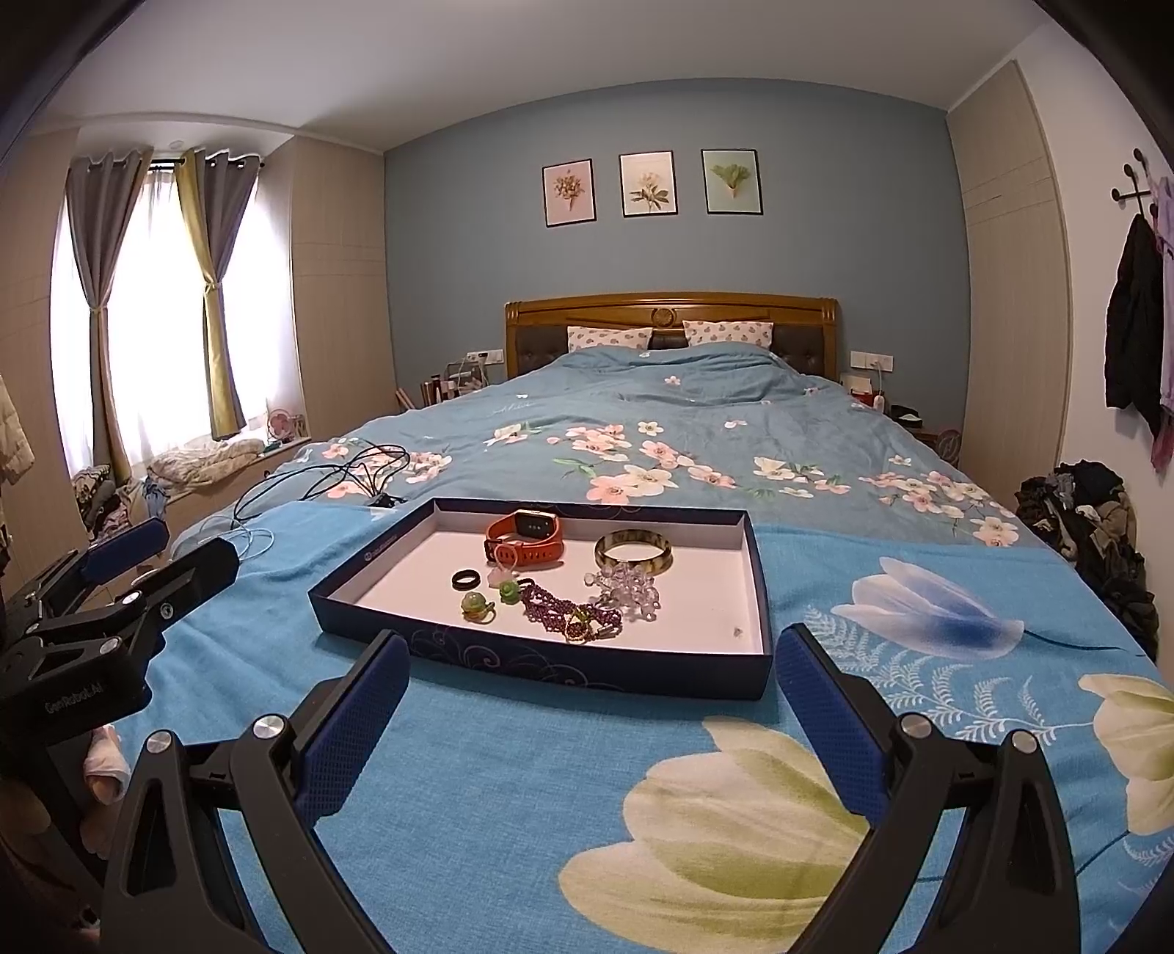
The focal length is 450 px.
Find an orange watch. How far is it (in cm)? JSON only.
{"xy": [527, 525], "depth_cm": 40.4}
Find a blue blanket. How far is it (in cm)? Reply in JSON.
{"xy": [511, 816], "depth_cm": 15.9}
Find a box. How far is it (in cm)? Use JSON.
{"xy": [706, 641], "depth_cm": 26.5}
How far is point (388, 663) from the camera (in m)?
0.10
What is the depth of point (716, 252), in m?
2.00
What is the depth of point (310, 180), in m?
1.73
